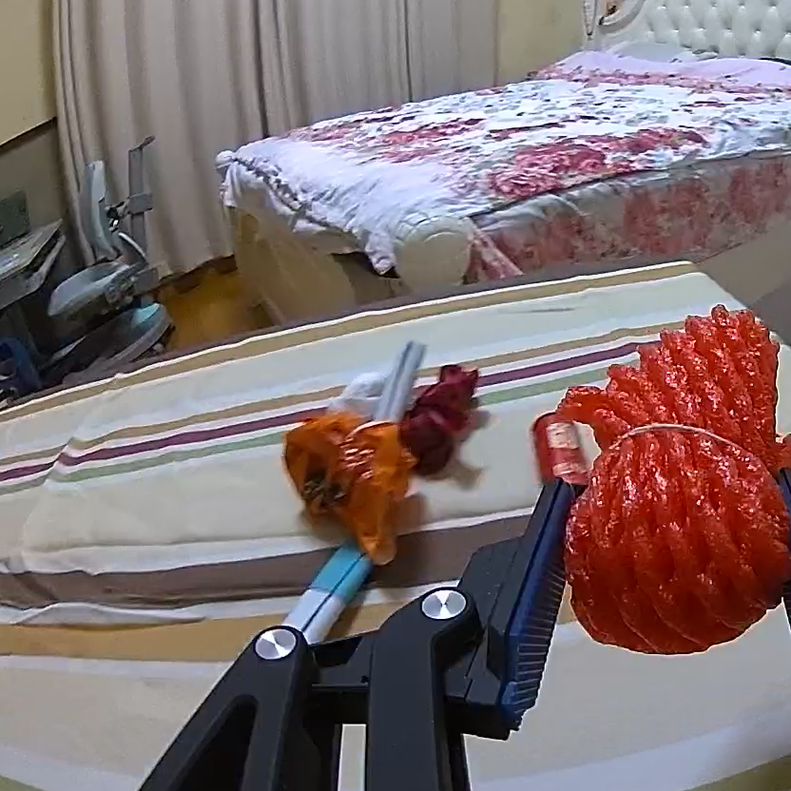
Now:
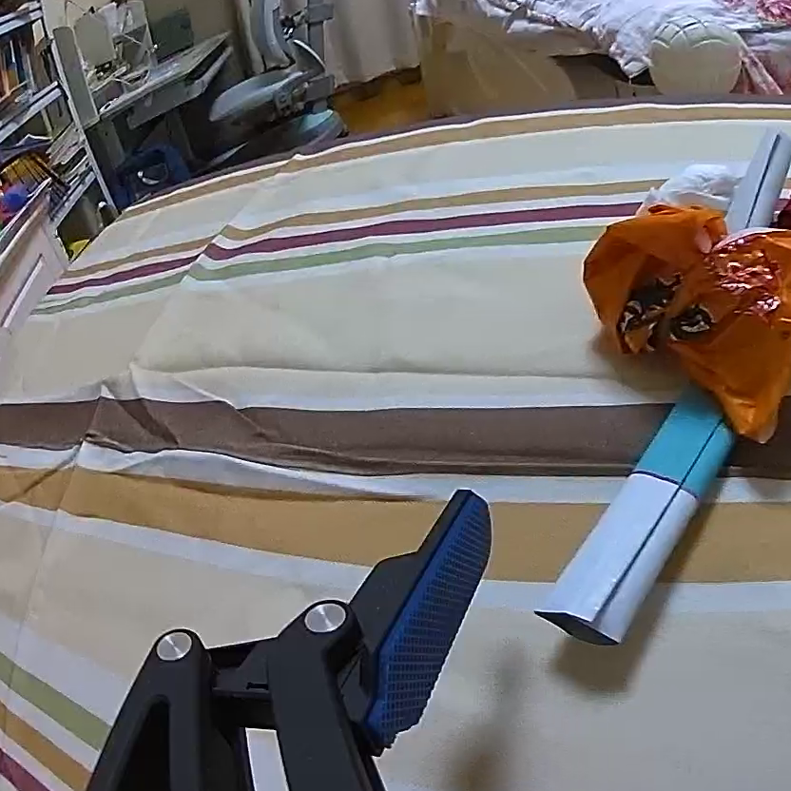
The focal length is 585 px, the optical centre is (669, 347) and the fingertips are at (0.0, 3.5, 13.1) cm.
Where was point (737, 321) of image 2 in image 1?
[356, 488]
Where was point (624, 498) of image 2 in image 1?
[299, 605]
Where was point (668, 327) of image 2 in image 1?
[328, 496]
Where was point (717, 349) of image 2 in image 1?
[354, 507]
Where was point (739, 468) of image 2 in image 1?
[377, 582]
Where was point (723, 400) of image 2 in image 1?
[360, 540]
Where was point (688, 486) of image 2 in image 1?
[337, 594]
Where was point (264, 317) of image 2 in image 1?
[105, 509]
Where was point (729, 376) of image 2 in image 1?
[362, 524]
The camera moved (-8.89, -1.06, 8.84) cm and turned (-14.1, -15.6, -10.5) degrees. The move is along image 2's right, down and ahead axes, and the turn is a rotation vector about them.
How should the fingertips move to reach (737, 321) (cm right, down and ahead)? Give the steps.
Same point in image 1: (356, 488)
Lens distortion: too large to triangulate
Depth ~ 15.9 cm
Right of the camera = (x - centre x) * depth / focal length = (737 - 669) * 15.9 / 585 = 1.8 cm
Down from the camera = (y - centre y) * depth / focal length = (321 - 347) * 15.9 / 585 = -0.7 cm
From the fingertips = (right, down, depth) - fingertips = (1.8, -0.7, 15.9) - (0.0, 3.5, 13.1) = (1.8, -4.2, 2.8) cm
Between the fingers? no
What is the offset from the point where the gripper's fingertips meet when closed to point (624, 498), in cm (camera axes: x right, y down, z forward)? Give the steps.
Same point in image 1: (299, 605)
Lens distortion: too large to triangulate
Depth ~ 14.2 cm
Right of the camera = (x - centre x) * depth / focal length = (624 - 669) * 14.2 / 585 = -1.1 cm
Down from the camera = (y - centre y) * depth / focal length = (498 - 347) * 14.2 / 585 = 3.7 cm
From the fingertips = (right, down, depth) - fingertips = (-1.1, 3.7, 14.2) - (0.0, 3.5, 13.1) = (-1.1, 0.2, 1.1) cm
Between the fingers? maybe
